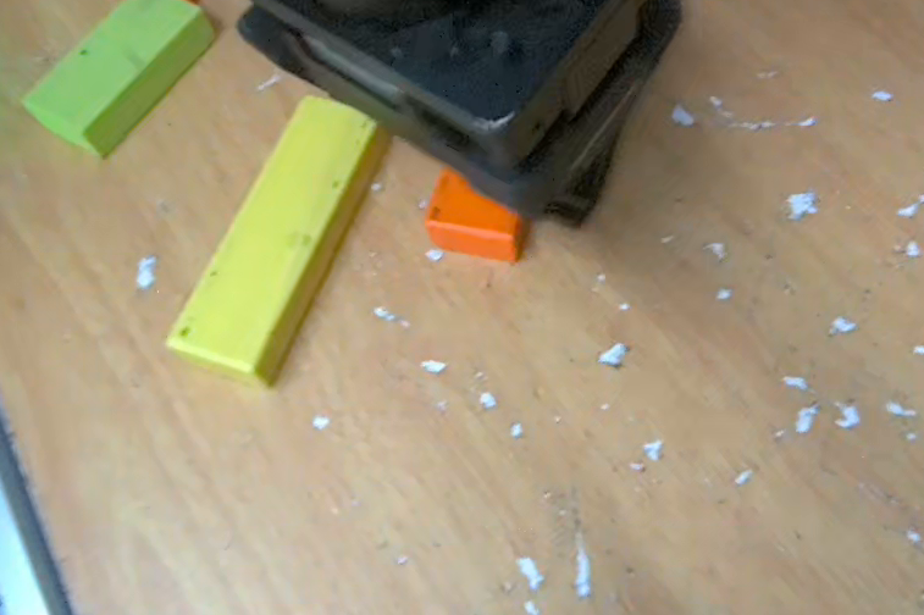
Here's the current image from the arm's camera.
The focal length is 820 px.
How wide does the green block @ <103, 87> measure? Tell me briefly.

Just about 1.3 in.

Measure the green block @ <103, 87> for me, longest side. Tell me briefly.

About 2.5 in, I think.

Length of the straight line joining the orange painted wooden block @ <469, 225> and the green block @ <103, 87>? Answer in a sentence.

My estimate is 5.6 in.

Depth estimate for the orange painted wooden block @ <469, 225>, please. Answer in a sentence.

Its depth is about 10.0 in.

